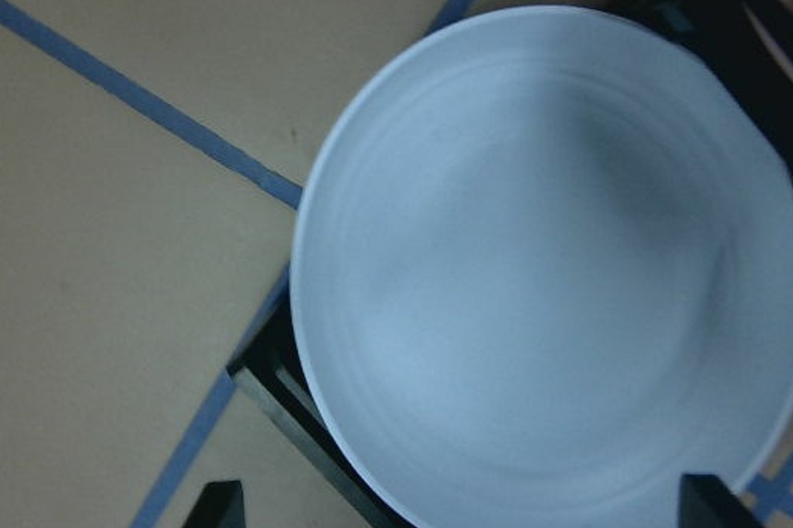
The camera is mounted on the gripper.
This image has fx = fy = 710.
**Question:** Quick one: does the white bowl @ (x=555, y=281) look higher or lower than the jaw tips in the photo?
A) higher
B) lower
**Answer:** A

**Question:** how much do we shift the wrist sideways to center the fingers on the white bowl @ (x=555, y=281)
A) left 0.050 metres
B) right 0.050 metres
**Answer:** B

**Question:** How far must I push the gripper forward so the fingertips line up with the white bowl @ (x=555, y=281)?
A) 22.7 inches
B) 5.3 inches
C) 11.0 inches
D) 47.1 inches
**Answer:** B

